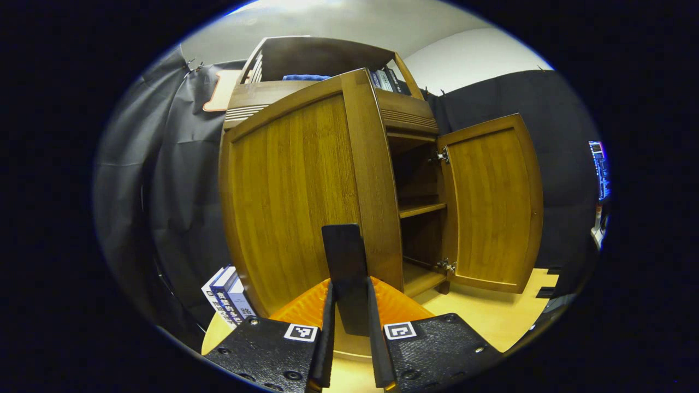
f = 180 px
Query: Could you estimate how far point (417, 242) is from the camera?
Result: The camera is 595 millimeters from point (417, 242).
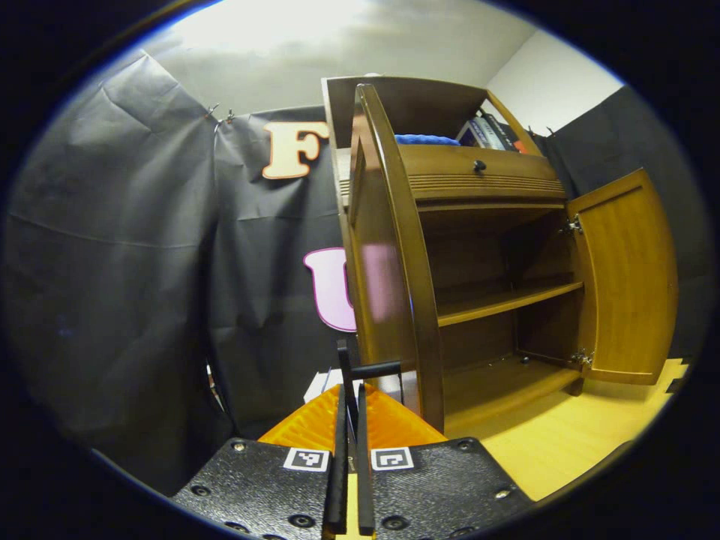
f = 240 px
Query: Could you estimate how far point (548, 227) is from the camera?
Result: The camera is 474 millimeters from point (548, 227).
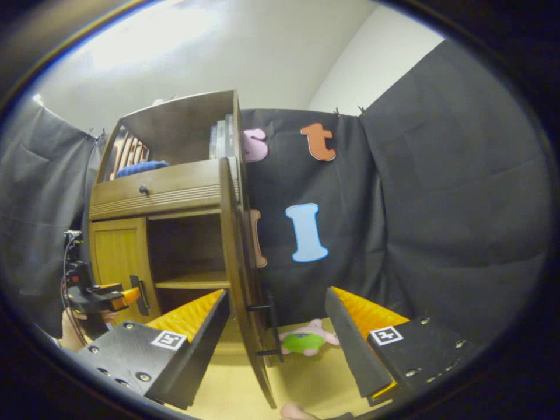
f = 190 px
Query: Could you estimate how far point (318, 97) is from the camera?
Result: The camera is 2048 millimeters from point (318, 97).
